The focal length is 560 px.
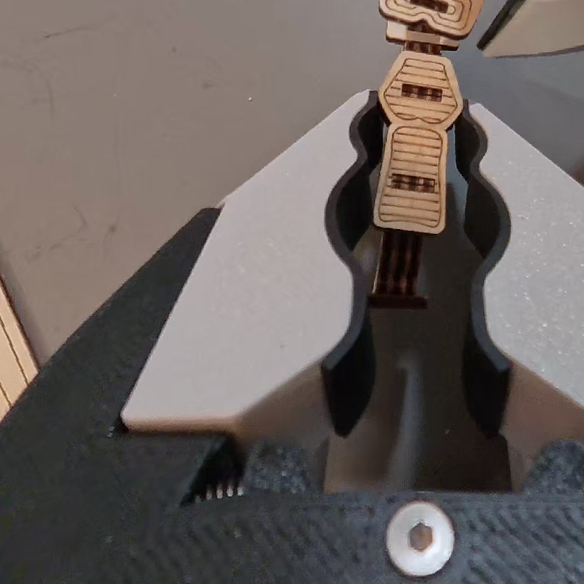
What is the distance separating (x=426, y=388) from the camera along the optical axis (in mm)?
152

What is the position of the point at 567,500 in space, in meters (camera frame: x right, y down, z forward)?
(0.027, 0.019, 0.055)

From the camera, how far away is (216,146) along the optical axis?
0.16 m

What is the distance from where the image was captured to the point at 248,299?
8.5cm

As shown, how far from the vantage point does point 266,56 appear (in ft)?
0.53

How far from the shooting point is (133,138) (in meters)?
0.16

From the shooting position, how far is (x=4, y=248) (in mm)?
166

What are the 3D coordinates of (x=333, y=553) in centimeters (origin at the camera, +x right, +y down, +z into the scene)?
(0.5, 2.2, 5.6)

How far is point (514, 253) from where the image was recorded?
0.08m

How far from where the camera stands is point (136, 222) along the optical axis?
0.16m

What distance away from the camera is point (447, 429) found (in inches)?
5.95
